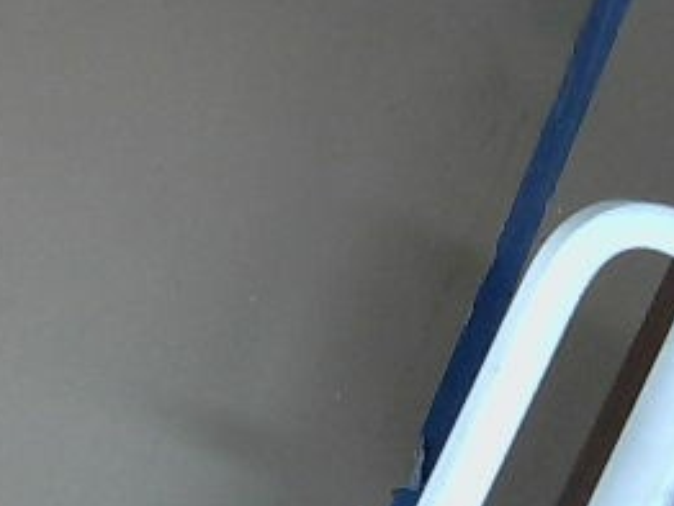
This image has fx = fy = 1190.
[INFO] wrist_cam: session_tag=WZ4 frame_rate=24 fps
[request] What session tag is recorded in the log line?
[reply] The session tag recorded is WZ4.
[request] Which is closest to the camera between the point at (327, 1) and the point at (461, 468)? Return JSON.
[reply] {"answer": "point at (461, 468)"}
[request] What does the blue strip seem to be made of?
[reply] It seems to be made of adhesive tape with slightly ragged edges.
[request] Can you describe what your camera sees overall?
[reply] Most of the view is a plain greyish-brown surface with faint shadows and a few tiny specks. A dark blue strip runs diagonally along the right side, next to a smooth white bar that bends over at the top. A dark brown strip is partly visible at the right edge.
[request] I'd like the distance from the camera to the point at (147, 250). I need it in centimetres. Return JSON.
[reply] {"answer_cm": 32.6}
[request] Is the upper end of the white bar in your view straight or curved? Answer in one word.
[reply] Curved
